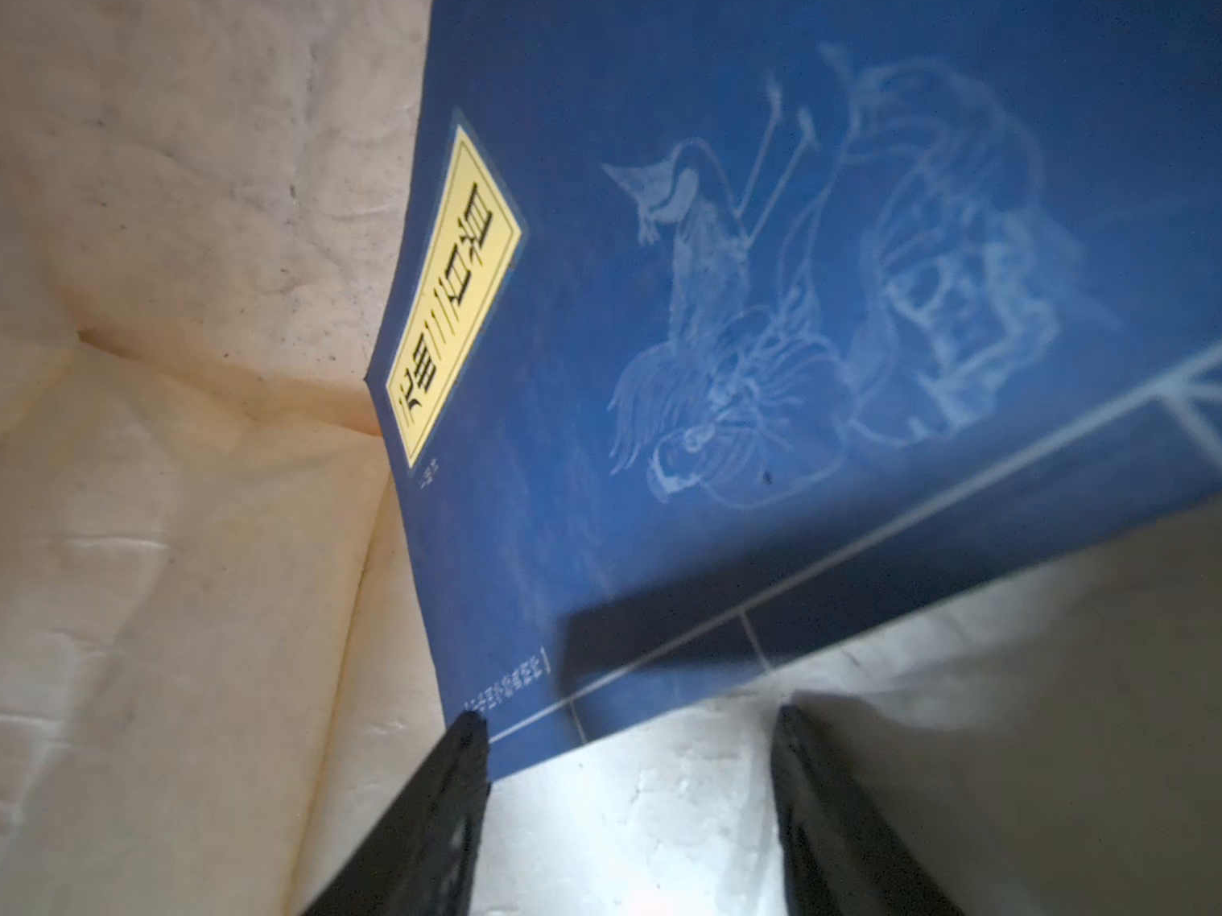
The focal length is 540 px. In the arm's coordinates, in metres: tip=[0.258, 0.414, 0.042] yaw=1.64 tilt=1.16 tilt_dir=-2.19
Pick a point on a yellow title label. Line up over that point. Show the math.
Yellow title label: pixel (458, 299)
Spot straight below the gripper: (713, 721)
Gap right in the image ~ -0.037 m
Gap up in the image ~ 0.083 m
Image right, in the arm's axes = (cos(yaw), sin(yaw)) = (cos(1.64), sin(1.64)) = (-0.069, 0.998)
Image up, in the arm's axes = (-sin(yaw), cos(yaw)) = (-0.998, -0.069)
Move = gap right * image right + gap up * image up = -0.037 * (-0.069, 0.998) + 0.083 * (-0.998, -0.069) = (-0.080, -0.043) m
New position = tip + move = (0.258, 0.414) + (-0.080, -0.043) = (0.178, 0.371) m
Distance to move = sqrt((-0.080)**2 + (-0.043)**2) = 0.091 m
Lined up to begin with (within 0.02 m)? 0.091 >= 0.02, so no
